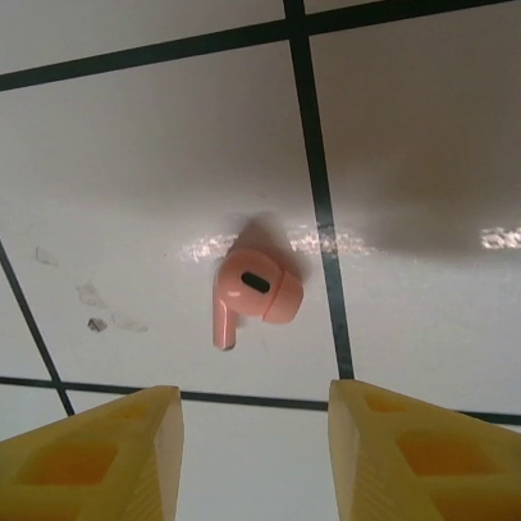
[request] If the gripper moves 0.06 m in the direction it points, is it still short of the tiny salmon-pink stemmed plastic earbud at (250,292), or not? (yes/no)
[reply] No.
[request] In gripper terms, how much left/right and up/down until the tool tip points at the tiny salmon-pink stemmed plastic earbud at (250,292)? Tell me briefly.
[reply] The offset is 0.000 m left and 0.005 m up.
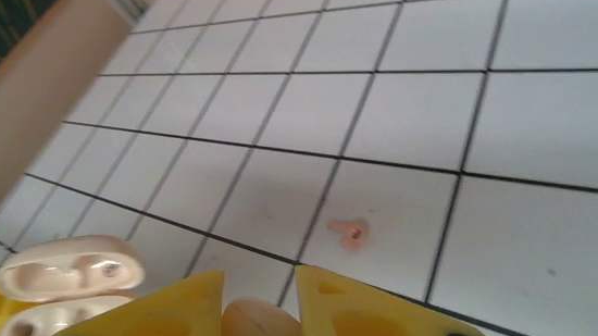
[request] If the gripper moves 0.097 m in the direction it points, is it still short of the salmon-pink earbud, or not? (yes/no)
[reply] Yes.
